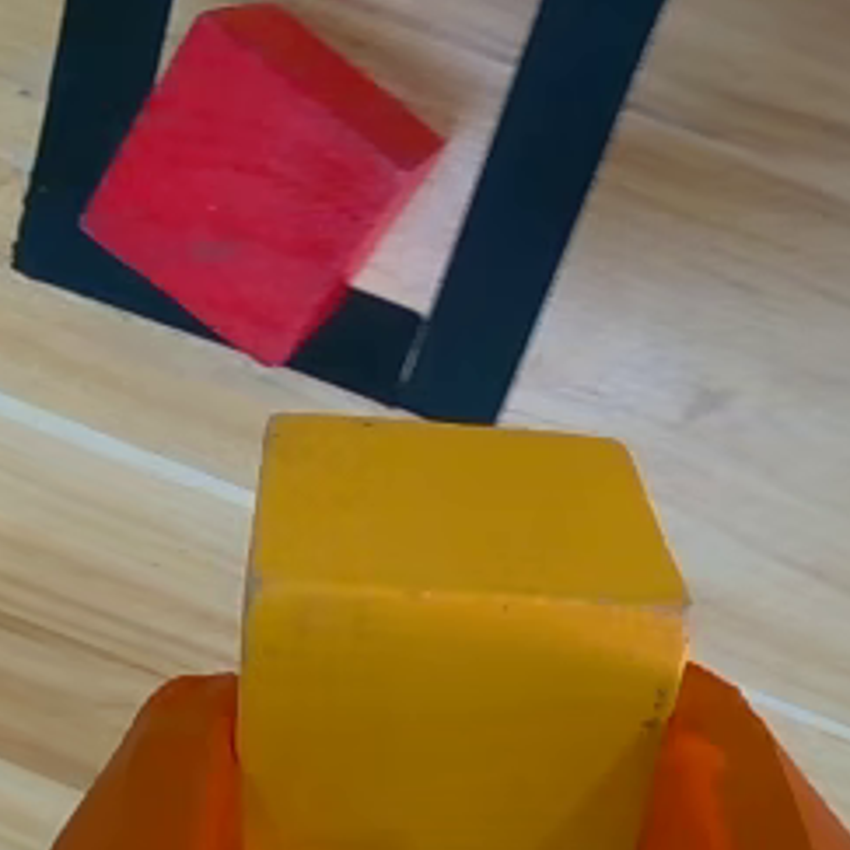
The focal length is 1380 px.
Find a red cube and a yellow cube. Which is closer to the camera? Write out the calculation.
Red cube: pixel (274, 176), depth ≈ 21.3 cm
Yellow cube: pixel (445, 683), depth ≈ 12.2 cm
Compare the depths: 12.2 < 21.3
Answer: yellow cube
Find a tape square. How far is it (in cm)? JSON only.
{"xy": [571, 110], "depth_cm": 23.7}
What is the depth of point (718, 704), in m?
0.128
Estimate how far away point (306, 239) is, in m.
0.216
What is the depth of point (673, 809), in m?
0.121
